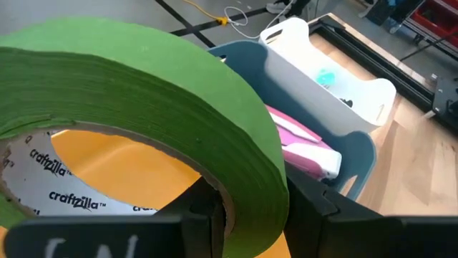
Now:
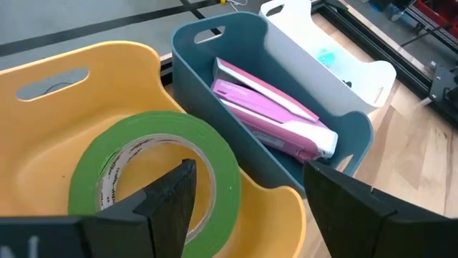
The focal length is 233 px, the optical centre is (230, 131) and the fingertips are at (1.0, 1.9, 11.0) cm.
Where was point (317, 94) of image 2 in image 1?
[318, 115]
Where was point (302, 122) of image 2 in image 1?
[305, 143]
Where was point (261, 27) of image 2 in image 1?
[261, 53]
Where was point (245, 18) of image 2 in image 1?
[246, 47]
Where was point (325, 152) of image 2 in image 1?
[329, 173]
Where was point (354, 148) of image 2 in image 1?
[358, 168]
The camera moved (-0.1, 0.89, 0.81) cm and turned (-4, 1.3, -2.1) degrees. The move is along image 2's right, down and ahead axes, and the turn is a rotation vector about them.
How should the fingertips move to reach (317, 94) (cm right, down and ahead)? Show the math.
Match in image 1: (318, 115)
Lens distortion: small
Without the rotation = (318, 115) rotated by (4, -1.3, 2.1) degrees = (313, 102)
Disparity in y = 102 - 94 = 8 px, too small to triangulate
Depth by eye ≈ 28.0 cm
Right of the camera = (x - centre x) * depth / focal length = (317 - 230) * 28.0 / 233 = 10.5 cm
Down from the camera = (y - centre y) * depth / focal length = (94 - 131) * 28.0 / 233 = -4.4 cm
From the fingertips = (right, down, depth) - fingertips = (10.5, -4.4, 28.0) - (1.0, 1.9, 11.0) = (9.5, -6.3, 17.0) cm
Between the fingers? no
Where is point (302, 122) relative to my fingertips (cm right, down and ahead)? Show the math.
Match in image 1: (305, 143)
Lens distortion: small
Without the rotation = (305, 143) rotated by (4, -1.3, 2.1) degrees = (299, 129)
Disparity in y = 129 - 122 = 7 px, too small to triangulate
Depth by eye ≈ 26.3 cm
Right of the camera = (x - centre x) * depth / focal length = (302 - 230) * 26.3 / 233 = 8.1 cm
Down from the camera = (y - centre y) * depth / focal length = (122 - 131) * 26.3 / 233 = -1.0 cm
From the fingertips = (right, down, depth) - fingertips = (8.1, -1.0, 26.3) - (1.0, 1.9, 11.0) = (7.1, -2.9, 15.3) cm
Between the fingers? no
